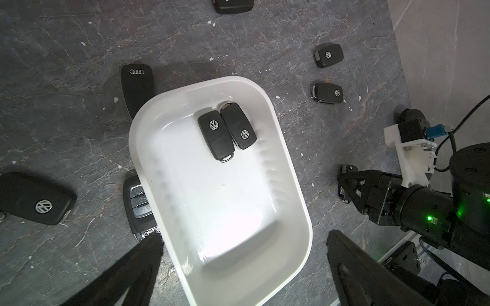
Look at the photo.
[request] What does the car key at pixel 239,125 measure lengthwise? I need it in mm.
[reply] 69
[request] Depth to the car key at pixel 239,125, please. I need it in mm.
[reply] 248
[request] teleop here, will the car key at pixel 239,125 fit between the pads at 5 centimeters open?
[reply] Yes
